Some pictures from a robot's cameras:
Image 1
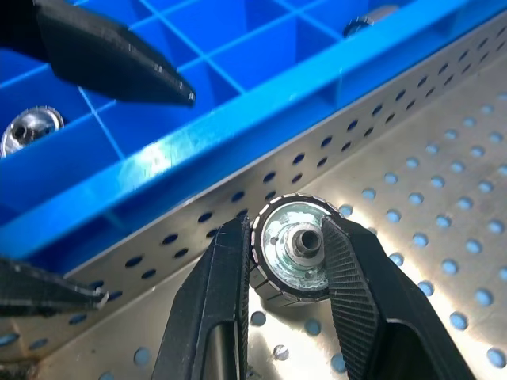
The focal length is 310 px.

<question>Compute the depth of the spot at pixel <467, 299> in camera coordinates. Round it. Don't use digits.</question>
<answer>six inches</answer>
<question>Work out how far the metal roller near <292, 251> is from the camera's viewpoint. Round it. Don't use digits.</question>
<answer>four inches</answer>
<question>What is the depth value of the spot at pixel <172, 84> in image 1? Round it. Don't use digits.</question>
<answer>four inches</answer>
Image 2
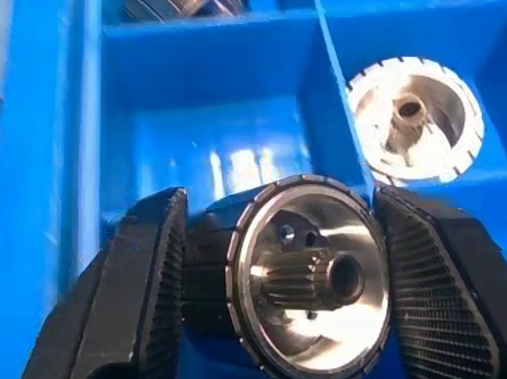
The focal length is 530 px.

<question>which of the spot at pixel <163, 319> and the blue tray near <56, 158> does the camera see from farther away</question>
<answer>the blue tray near <56, 158></answer>
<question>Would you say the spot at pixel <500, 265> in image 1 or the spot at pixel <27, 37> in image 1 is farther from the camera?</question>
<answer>the spot at pixel <500, 265> in image 1</answer>
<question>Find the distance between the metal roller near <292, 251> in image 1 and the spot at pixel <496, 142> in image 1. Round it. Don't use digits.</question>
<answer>six inches</answer>
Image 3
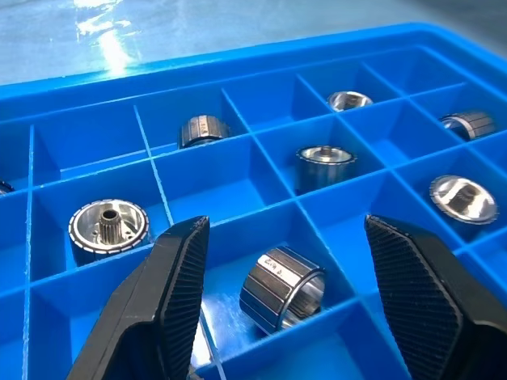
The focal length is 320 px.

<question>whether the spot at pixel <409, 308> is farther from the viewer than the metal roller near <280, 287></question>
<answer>no</answer>
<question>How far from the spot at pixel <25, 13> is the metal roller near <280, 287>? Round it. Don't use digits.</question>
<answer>seventeen inches</answer>
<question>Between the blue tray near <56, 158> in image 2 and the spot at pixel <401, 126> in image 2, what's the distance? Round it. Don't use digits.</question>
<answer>four inches</answer>
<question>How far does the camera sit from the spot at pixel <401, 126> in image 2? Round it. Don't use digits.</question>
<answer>six inches</answer>
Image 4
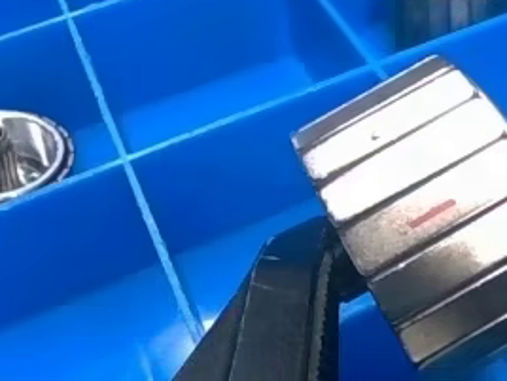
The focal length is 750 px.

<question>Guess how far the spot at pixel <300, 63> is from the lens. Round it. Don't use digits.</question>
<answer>eight inches</answer>
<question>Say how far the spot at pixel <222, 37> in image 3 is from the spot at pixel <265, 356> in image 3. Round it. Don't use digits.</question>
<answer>thirteen inches</answer>
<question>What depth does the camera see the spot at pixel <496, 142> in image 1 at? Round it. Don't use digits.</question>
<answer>seven inches</answer>
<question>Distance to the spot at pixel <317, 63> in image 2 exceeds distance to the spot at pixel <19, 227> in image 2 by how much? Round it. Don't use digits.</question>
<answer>two inches</answer>
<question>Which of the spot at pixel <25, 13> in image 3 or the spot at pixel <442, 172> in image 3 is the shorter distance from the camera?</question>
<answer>the spot at pixel <442, 172> in image 3</answer>
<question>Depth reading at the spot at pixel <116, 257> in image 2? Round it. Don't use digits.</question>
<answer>three inches</answer>
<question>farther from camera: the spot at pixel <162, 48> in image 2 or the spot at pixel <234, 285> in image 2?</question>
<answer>the spot at pixel <162, 48> in image 2</answer>
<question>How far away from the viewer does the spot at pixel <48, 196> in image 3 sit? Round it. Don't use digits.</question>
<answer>six inches</answer>
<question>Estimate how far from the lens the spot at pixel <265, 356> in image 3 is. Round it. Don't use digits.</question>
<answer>five inches</answer>
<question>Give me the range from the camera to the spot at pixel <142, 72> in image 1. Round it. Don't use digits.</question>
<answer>four inches</answer>
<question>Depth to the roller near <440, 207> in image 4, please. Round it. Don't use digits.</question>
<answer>three inches</answer>
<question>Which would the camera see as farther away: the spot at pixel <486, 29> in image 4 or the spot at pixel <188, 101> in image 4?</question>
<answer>the spot at pixel <188, 101> in image 4</answer>
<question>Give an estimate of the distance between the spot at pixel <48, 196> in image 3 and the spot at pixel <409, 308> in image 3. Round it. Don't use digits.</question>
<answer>six inches</answer>
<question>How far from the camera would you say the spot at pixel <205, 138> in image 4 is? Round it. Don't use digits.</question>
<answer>six inches</answer>
